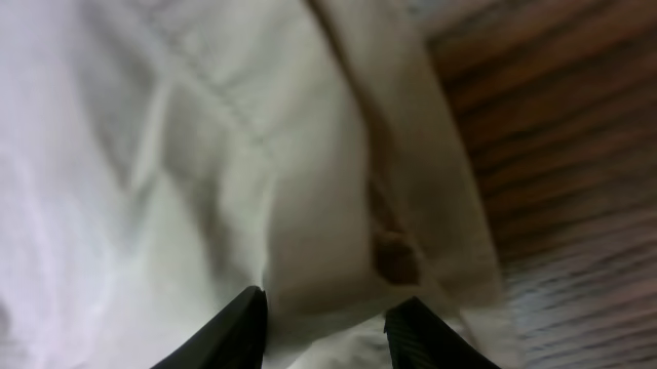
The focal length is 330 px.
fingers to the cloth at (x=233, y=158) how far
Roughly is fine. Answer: 5 centimeters
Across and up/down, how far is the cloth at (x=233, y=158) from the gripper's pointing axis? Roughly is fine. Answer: 3 centimeters to the left, then 4 centimeters up
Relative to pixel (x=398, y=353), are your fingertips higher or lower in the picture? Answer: higher
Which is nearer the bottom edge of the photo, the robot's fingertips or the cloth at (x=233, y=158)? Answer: the robot's fingertips
